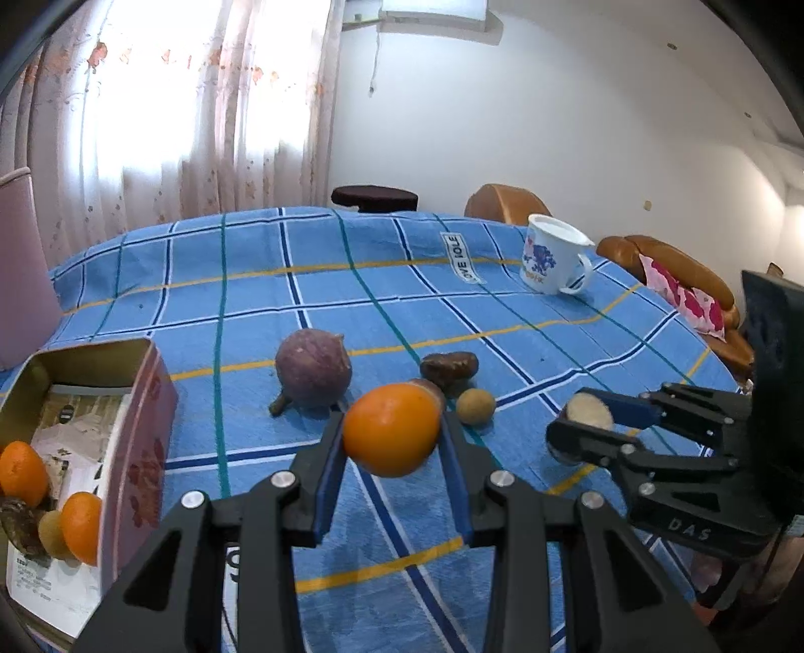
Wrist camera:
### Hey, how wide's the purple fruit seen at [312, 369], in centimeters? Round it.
~5 centimeters.

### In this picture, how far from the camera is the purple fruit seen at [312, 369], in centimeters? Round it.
~17 centimeters.

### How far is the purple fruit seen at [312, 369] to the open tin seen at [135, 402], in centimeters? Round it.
~11 centimeters.

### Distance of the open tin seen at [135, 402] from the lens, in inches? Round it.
~5 inches.

